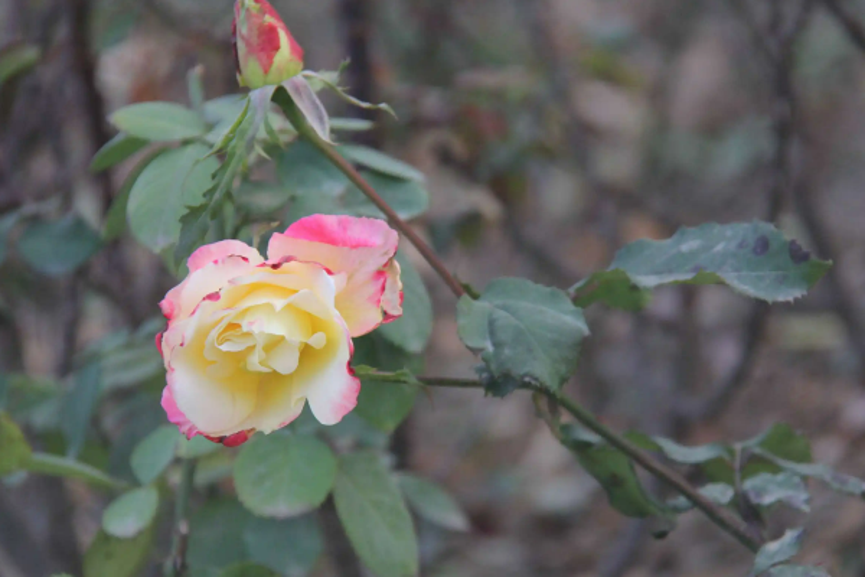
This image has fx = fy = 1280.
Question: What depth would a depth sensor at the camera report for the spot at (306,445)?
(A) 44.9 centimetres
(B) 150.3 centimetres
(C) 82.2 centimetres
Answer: (A) 44.9 centimetres

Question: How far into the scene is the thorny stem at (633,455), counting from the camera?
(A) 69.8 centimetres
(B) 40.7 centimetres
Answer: (B) 40.7 centimetres

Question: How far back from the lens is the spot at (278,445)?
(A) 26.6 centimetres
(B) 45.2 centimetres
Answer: (B) 45.2 centimetres

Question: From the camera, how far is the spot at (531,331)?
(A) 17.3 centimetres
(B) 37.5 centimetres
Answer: (B) 37.5 centimetres

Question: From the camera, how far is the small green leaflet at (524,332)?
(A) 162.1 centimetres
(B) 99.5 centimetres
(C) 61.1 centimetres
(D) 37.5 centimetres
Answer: (D) 37.5 centimetres

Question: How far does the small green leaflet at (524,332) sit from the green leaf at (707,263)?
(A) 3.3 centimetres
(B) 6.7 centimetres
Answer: (B) 6.7 centimetres

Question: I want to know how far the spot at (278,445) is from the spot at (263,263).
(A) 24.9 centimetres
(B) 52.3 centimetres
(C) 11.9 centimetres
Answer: (C) 11.9 centimetres

